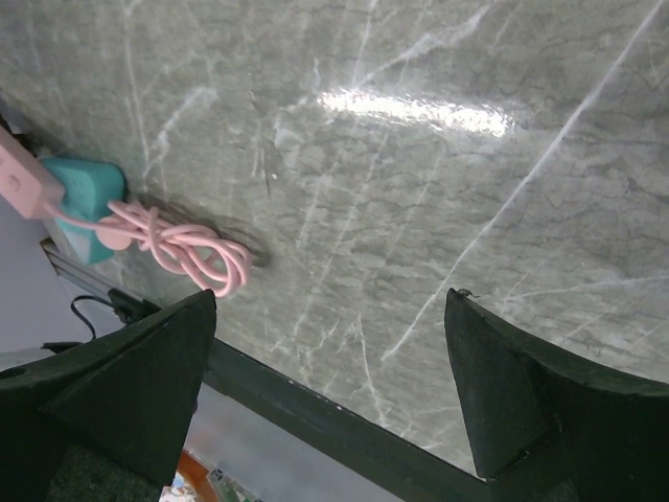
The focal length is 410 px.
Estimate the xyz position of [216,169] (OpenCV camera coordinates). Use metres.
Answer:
(-0.101, -0.063, 0.330)

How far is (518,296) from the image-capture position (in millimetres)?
239

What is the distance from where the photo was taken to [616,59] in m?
0.158

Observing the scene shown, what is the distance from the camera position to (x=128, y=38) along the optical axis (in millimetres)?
304

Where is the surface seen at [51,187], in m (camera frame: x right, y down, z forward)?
(-0.296, -0.062, 0.414)

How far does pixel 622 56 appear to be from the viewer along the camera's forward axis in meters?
0.156

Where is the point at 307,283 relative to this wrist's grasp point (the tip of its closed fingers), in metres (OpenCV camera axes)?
(-0.024, 0.011, 0.196)

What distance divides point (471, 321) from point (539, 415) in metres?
0.042

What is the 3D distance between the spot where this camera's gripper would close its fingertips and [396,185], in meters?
0.117

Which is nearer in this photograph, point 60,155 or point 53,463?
point 53,463

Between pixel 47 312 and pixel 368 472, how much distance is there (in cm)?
65.1

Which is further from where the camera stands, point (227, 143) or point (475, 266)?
point (227, 143)

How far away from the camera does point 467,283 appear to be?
255 millimetres

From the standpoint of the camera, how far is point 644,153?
0.169 m

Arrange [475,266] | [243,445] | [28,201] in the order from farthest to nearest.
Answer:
[243,445], [28,201], [475,266]

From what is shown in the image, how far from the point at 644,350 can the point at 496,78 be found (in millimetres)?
162

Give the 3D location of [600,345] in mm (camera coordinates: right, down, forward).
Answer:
(144, 54, 227)

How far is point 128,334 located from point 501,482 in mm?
96

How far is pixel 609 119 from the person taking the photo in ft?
0.555

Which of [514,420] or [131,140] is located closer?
[514,420]

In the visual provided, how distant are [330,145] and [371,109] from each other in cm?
3.9

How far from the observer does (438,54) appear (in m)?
0.192

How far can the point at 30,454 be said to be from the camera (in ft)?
0.210

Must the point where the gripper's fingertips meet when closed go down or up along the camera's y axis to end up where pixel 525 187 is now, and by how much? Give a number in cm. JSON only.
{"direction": "up", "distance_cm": 4.9}

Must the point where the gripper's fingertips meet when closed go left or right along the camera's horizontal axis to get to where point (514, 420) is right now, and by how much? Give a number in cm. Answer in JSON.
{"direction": "right", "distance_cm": 4.2}

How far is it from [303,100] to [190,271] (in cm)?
20.1

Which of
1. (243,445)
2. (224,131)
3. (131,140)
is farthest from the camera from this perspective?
(243,445)
